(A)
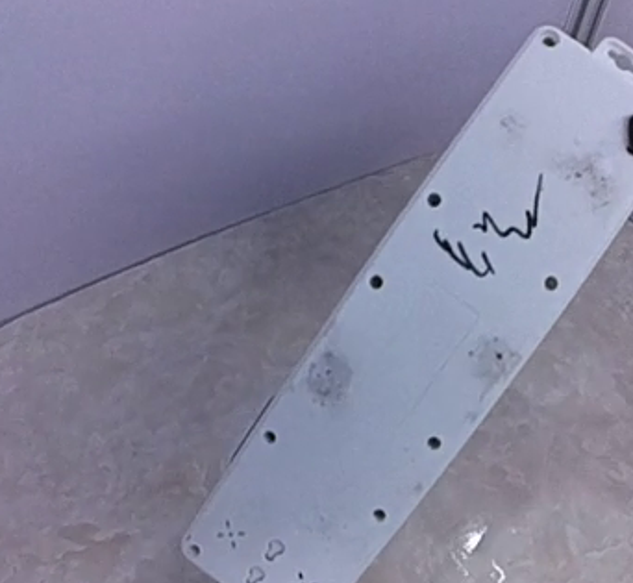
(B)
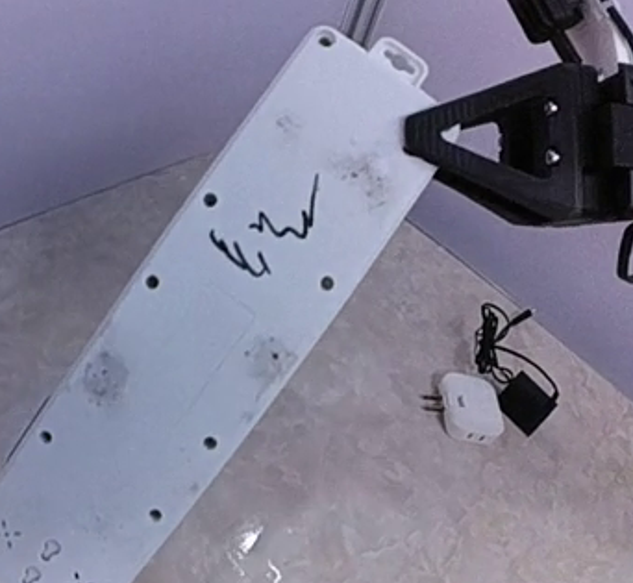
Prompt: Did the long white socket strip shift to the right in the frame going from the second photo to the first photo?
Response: yes

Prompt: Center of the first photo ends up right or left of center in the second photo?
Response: left

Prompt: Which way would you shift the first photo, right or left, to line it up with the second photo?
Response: left

